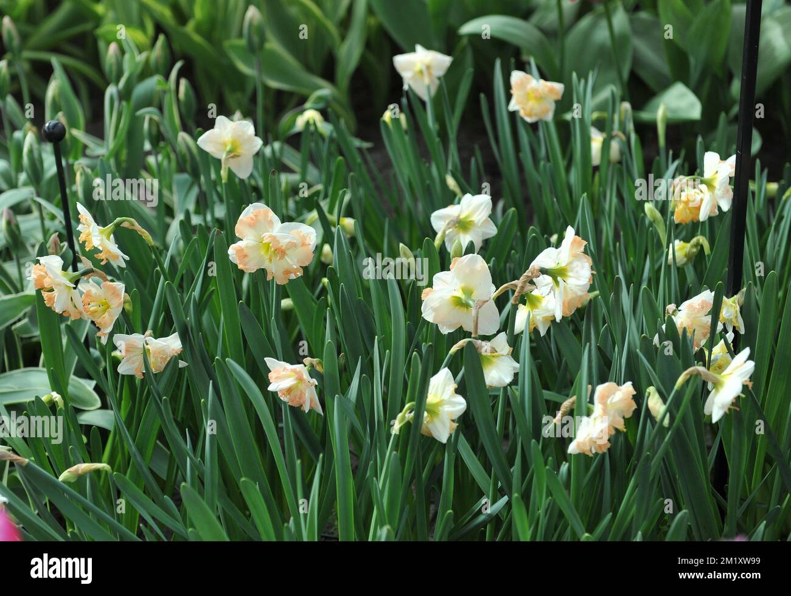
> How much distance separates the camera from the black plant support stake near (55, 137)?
1.66 m
